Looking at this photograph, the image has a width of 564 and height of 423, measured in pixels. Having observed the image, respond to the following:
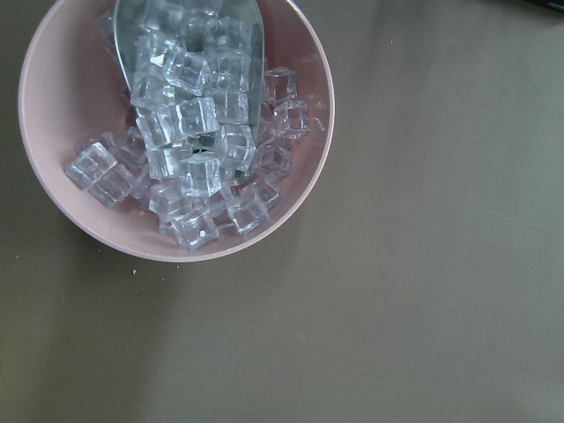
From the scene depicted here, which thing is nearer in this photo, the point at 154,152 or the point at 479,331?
the point at 154,152

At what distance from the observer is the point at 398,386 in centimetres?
37.2

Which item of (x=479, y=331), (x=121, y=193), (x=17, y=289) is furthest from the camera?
(x=479, y=331)

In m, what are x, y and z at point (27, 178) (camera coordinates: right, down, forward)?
(-0.218, -0.027, 0.348)

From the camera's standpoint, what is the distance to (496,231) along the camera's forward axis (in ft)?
1.236

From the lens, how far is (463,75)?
373 mm

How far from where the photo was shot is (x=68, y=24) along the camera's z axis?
268 mm

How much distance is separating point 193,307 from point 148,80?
19.3 cm

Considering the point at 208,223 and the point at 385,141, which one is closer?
the point at 208,223

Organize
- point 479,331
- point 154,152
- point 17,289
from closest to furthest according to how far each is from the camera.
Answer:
1. point 154,152
2. point 17,289
3. point 479,331

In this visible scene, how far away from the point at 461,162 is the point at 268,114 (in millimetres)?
188

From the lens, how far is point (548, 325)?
38.1cm

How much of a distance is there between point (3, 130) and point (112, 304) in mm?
175

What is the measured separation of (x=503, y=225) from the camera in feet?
1.237

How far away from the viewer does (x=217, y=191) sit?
0.277 metres

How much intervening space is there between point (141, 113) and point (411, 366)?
313 millimetres

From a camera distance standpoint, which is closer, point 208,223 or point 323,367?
point 208,223

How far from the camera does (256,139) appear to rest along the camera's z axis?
276mm

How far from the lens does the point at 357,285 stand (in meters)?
0.368

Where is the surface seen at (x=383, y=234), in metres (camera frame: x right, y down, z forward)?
(0.091, 0.022, 0.370)

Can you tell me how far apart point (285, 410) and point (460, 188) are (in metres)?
0.256

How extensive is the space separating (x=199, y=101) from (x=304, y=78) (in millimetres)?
84

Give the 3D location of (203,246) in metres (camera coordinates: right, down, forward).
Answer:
(-0.056, 0.025, 0.284)
